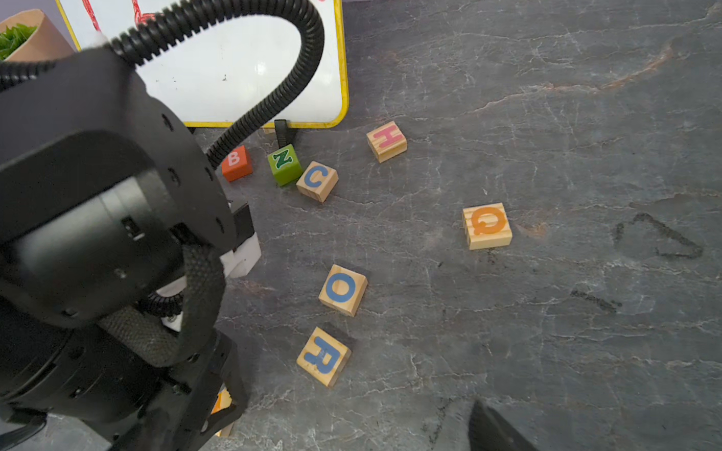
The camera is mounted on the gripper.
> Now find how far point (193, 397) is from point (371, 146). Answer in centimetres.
26 centimetres
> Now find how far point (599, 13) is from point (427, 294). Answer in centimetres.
34 centimetres
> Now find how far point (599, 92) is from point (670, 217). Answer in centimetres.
13 centimetres
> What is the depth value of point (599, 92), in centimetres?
35 centimetres
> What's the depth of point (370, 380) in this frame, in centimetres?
25 centimetres
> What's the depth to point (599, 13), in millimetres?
401 millimetres
